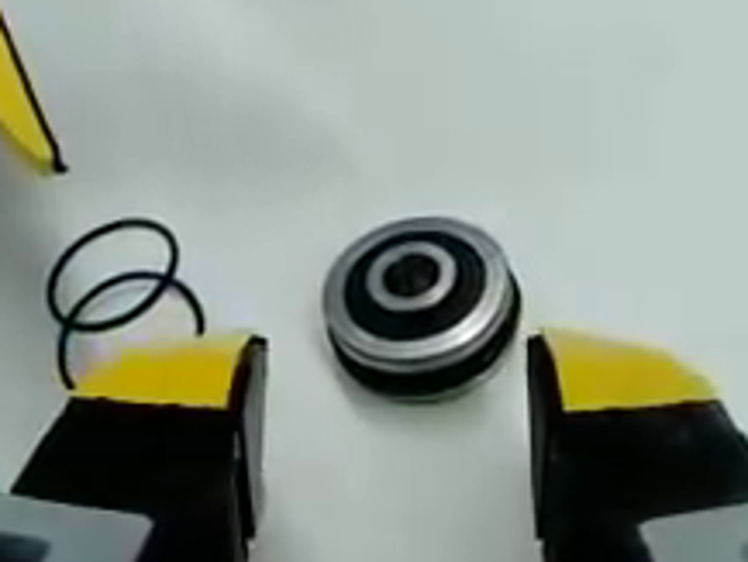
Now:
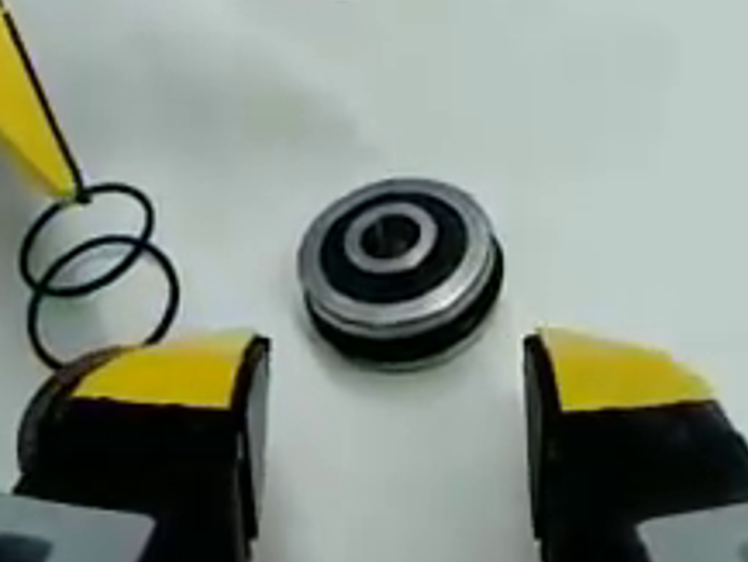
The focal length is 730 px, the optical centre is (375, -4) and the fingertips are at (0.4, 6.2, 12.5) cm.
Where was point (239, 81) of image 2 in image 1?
[255, 111]
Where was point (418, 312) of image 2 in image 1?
[438, 348]
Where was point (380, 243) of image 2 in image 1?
[402, 281]
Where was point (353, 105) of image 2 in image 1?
[361, 130]
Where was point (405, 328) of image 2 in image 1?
[424, 363]
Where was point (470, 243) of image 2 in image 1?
[488, 280]
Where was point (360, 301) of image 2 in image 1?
[382, 338]
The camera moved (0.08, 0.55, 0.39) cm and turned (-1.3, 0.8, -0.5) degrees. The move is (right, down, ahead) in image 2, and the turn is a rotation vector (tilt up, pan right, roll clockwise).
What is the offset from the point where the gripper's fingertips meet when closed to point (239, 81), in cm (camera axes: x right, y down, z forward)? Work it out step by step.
In image 1: (255, 111)
Lens distortion: too large to triangulate
Depth ≈ 24.7 cm
Right of the camera = (x - centre x) · depth / focal length = (239 - 375) · 24.7 / 730 = -4.6 cm
Down from the camera = (y - centre y) · depth / focal length = (81 - (-4)) · 24.7 / 730 = 2.9 cm
From the fingertips = (right, down, depth) - fingertips = (-4.6, 2.9, 24.7) - (0.4, 6.2, 12.5) = (-5.0, -3.3, 12.2) cm
Between the fingers? no
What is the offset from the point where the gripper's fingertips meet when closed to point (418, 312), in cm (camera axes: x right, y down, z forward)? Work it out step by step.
In image 1: (438, 348)
Lens distortion: too large to triangulate
Depth ≈ 13.1 cm
Right of the camera ≈ 0.8 cm
Down from the camera ≈ 6.1 cm
From the fingertips = (right, down, depth) - fingertips = (0.8, 6.1, 13.1) - (0.4, 6.2, 12.5) = (0.4, -0.1, 0.6) cm
Between the fingers? maybe
